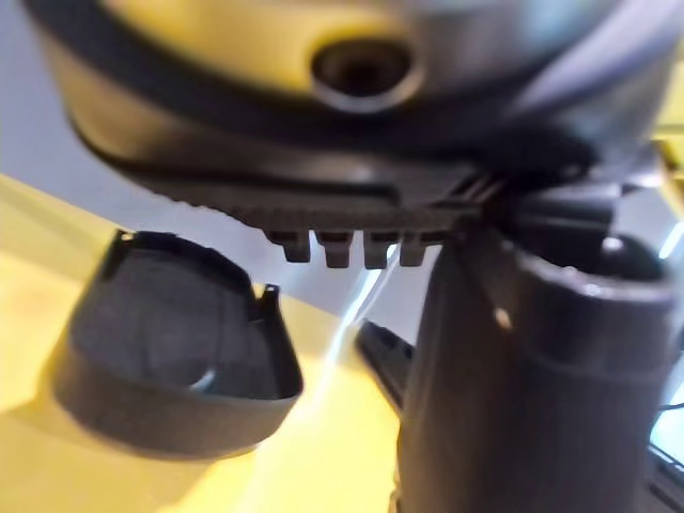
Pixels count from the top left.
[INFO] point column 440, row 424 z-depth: 0.061 m.
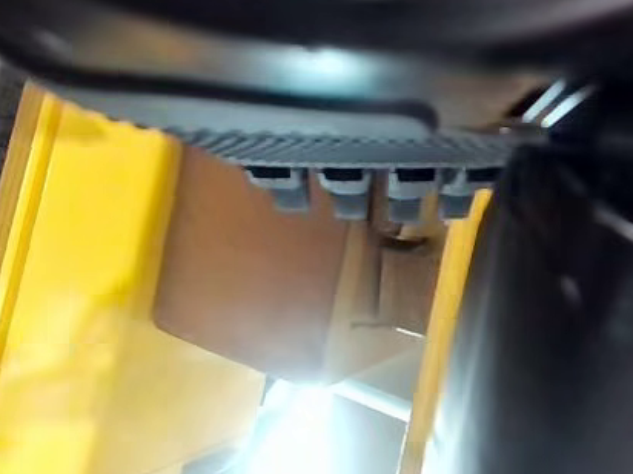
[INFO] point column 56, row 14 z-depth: 0.053 m.
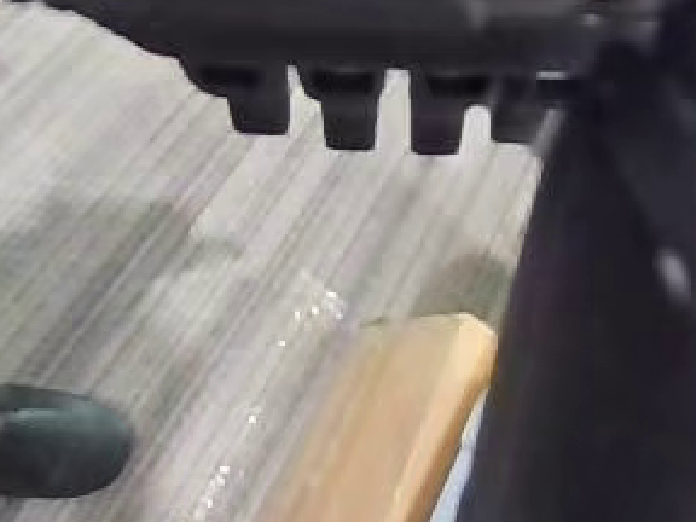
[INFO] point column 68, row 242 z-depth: 0.586 m.
